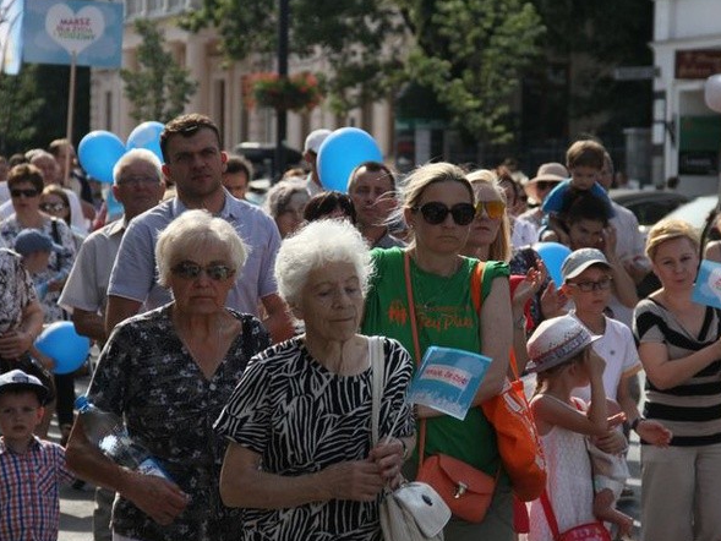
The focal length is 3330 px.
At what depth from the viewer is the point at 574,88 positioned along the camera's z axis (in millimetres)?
79084

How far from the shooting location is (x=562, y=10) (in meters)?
71.2

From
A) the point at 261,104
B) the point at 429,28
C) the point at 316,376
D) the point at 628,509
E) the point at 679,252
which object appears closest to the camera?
the point at 316,376

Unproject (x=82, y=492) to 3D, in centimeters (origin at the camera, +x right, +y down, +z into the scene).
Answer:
(-169, 135, 2031)

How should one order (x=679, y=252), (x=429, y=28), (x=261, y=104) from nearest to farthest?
1. (x=679, y=252)
2. (x=261, y=104)
3. (x=429, y=28)

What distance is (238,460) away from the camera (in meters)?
8.42

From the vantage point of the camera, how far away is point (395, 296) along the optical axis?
10056 millimetres

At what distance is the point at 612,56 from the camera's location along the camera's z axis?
74708mm

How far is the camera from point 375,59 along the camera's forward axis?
7973 centimetres

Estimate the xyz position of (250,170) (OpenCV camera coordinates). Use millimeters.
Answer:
(-720, -652, 21763)

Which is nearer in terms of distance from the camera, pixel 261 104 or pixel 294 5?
pixel 261 104

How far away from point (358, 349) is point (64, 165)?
927 inches

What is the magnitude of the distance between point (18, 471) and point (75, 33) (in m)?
23.1

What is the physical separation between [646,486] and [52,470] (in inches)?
96.8

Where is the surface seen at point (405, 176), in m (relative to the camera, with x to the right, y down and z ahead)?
(0.15, -0.31, 10.86)

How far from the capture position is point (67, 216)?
85.1ft

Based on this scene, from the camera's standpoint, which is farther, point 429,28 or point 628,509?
point 429,28

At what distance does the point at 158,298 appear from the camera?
464 inches

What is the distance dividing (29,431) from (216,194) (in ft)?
6.55

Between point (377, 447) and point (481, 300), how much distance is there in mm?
1779

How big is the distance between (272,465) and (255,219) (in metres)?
3.63

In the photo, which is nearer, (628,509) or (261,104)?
(628,509)

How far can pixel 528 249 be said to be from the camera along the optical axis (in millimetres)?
14672
